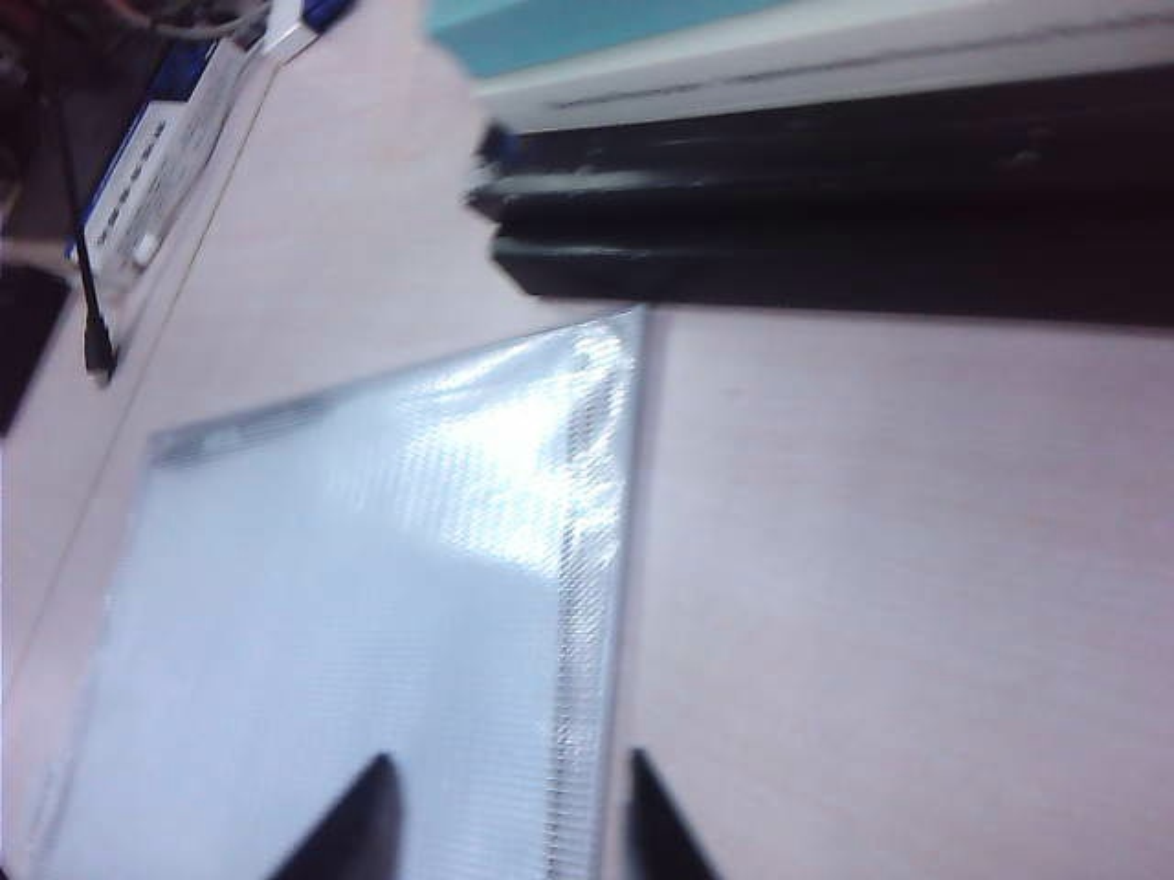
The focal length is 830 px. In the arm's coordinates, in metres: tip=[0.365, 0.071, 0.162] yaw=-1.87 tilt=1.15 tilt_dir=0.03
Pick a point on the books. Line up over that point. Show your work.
Books: pixel (826, 204)
Going straight down, the gripper lands at: (900, 832)
Gap right in the picture ≈ 0.017 m (measured parallel to the ground, though from here the point appears left of the landing spot)
Gap up in the picture ≈ 0.144 m
Picture right, in the arm's axes = (cos(yaw), sin(yaw)) = (cos(-1.87), sin(-1.87)) = (-0.295, -0.956)
Picture up, in the arm's axes = (-sin(yaw), cos(yaw)) = (0.956, -0.295)
Move = gap right × picture right + gap up × picture up = 0.017 × (-0.295, -0.956) + 0.144 × (0.956, -0.295) = (0.133, -0.059) m
New position = tip + move = (0.365, 0.071) + (0.133, -0.059) = (0.498, 0.012) m
Distance to move = √(0.133² + (-0.059)²) = 0.145 m
Lined up before the move (within 0.02 m)? 0.145 ≥ 0.02, so no
